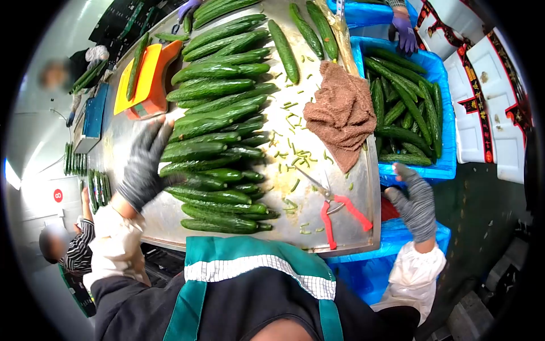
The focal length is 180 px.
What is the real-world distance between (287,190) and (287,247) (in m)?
0.15

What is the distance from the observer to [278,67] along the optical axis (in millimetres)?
388

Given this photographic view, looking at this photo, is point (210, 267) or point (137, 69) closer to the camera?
point (210, 267)

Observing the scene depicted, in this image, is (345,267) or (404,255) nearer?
(404,255)

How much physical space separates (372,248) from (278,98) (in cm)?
42.6

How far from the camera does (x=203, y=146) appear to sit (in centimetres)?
30.1

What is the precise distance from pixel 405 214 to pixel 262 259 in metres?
0.23

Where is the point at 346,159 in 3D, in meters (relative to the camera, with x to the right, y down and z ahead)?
(0.157, -0.027, 0.349)

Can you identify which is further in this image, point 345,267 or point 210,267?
point 345,267

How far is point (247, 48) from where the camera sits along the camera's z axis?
364 mm

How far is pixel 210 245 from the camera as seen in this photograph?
0.23m

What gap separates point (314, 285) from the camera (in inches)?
7.99

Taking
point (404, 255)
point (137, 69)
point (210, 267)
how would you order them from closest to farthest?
point (210, 267), point (404, 255), point (137, 69)

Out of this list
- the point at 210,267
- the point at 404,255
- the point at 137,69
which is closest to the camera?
the point at 210,267

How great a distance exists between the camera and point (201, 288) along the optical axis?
153 mm

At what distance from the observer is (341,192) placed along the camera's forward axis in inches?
14.43

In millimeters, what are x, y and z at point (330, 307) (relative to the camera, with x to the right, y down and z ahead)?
(78, 181, 172)

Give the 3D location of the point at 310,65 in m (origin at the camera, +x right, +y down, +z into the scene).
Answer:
(0.093, -0.259, 0.364)

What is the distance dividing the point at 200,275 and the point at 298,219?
10.72 inches

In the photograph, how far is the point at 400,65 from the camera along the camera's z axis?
1.251ft

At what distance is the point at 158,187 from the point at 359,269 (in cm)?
66.9

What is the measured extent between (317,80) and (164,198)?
59.3 centimetres

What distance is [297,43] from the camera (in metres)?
0.36
